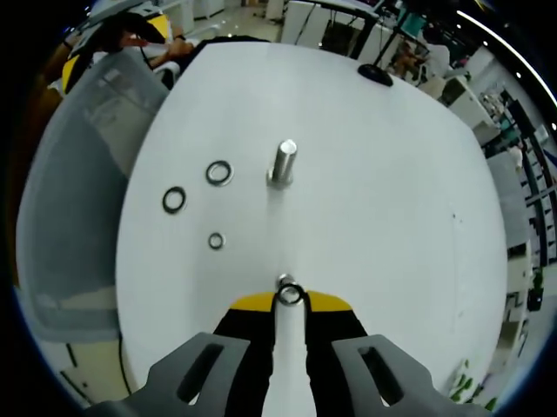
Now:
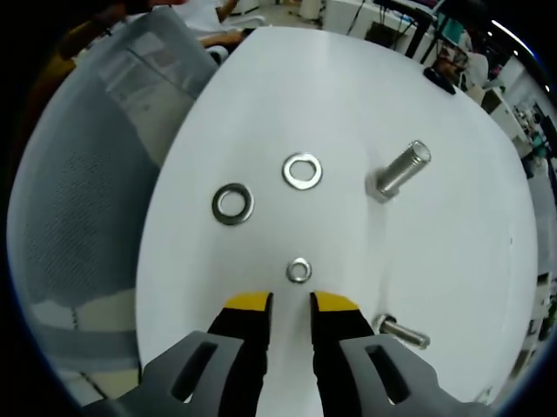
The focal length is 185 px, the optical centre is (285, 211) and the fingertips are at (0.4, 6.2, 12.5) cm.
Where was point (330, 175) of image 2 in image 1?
[240, 173]
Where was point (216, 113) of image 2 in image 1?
[166, 133]
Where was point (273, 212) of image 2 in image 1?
[201, 202]
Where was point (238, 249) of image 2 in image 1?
[179, 229]
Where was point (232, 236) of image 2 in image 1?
[175, 221]
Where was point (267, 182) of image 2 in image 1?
[196, 182]
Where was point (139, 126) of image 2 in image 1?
[111, 144]
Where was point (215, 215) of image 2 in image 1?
[164, 208]
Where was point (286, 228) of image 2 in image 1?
[208, 212]
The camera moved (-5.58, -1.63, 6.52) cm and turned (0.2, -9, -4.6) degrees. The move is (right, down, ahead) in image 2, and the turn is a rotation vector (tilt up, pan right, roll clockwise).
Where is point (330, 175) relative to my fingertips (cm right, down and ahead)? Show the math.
Same point in image 1: (240, 173)
Lens distortion: small
Corrected for the turn = (240, 173) rotated by (-0.2, 9, 4.6) degrees = (273, 172)
Shift in x = 273 - 330 = -57 px
Pixels from centre = 273 - 285 = -12 px
Depth = (focal length * move right - pixels from centre * move ahead) / shift = (185 * (-5.58) - (-12) * 6.52) / (-57) = (-1032.3 - (-78.24)) / (-57) = -954.06 / (-57) = 16.7 cm
Right of the camera = (x - centre x) * depth / focal length = (330 - 285) * 16.7 / 185 = 4.1 cm
Down from the camera = (y - centre y) * depth / focal length = (175 - 211) * 16.7 / 185 = -3.2 cm
Offset = (right, down, depth) - fingertips = (4.1, -3.2, 16.7) - (0.4, 6.2, 12.5) = (3.7, -9.4, 4.2) cm
If I closed now, would that point be between the fingertips? no
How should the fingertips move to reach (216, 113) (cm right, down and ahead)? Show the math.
Same point in image 1: (166, 133)
Lens distortion: too large to triangulate
Depth ≈ 17.9 cm
Right of the camera ≈ -7.9 cm
Down from the camera ≈ -11.2 cm
Offset = (right, down, depth) - fingertips = (-7.9, -11.2, 17.9) - (0.4, 6.2, 12.5) = (-8.3, -17.4, 5.4) cm
If I closed now, would that point be between the fingertips? no
